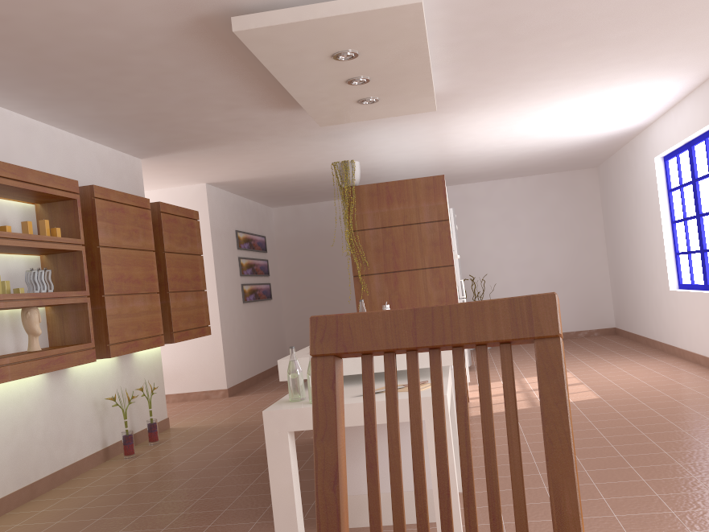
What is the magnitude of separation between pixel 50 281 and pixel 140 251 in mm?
1112

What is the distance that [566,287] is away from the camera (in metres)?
10.6

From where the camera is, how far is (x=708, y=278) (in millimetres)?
6672

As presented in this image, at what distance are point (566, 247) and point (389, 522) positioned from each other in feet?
26.7

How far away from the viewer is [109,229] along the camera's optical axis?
202 inches

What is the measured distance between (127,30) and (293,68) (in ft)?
2.94

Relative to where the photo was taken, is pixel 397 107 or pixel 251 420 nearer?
pixel 397 107

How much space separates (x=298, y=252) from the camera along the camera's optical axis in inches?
442

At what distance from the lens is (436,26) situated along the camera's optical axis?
3999 millimetres

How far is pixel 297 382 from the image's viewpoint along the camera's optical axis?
9.87 ft

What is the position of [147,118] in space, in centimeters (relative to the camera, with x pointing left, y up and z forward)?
(152, 108, 529)

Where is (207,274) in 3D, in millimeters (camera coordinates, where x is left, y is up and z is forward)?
(1709, -94, 8326)

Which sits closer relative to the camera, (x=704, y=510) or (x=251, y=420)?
(x=704, y=510)

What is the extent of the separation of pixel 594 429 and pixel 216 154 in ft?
13.7

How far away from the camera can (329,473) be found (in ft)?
3.05

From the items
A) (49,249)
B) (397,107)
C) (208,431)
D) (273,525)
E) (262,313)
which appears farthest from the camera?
(262,313)

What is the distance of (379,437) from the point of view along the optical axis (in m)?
3.26

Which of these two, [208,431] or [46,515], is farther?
[208,431]

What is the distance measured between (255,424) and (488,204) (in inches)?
232

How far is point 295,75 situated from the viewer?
13.6 ft

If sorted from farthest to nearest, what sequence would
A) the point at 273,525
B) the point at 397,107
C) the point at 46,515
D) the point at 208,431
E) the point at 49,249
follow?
the point at 208,431 → the point at 397,107 → the point at 49,249 → the point at 46,515 → the point at 273,525

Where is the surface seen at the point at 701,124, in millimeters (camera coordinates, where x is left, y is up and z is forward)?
(-3004, 1227, 6132)

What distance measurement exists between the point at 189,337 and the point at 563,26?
401 centimetres
